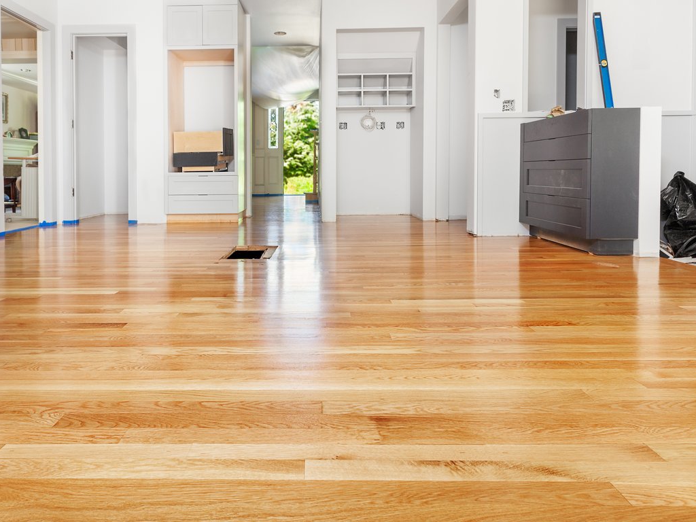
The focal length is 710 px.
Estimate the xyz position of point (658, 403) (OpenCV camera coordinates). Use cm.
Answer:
(69, 32, 161)

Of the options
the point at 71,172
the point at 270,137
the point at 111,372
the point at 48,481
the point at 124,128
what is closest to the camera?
the point at 48,481

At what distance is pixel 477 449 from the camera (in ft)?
4.36

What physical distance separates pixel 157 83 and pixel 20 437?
697 cm

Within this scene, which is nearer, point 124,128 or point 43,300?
point 43,300

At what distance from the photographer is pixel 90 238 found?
583 centimetres

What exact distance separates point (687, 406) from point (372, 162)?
7.52m

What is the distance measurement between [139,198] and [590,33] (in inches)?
194

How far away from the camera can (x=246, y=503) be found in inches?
42.9

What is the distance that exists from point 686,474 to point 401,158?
7.91 meters

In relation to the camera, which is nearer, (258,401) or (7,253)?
(258,401)

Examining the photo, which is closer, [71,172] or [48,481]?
[48,481]

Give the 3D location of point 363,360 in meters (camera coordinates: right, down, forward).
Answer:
(0.04, 0.28, 1.99)

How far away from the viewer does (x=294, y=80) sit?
12795 mm

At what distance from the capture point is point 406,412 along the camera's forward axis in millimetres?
1544

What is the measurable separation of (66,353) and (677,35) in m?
5.92

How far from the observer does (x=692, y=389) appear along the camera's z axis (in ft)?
5.63

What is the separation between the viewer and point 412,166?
885 centimetres

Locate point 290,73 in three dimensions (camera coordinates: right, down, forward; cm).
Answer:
(-100, -325, 1224)

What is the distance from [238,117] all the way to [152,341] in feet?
20.5

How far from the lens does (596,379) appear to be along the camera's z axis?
1803 mm

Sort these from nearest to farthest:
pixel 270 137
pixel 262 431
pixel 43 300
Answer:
pixel 262 431
pixel 43 300
pixel 270 137

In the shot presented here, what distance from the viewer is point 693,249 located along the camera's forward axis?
5133 millimetres
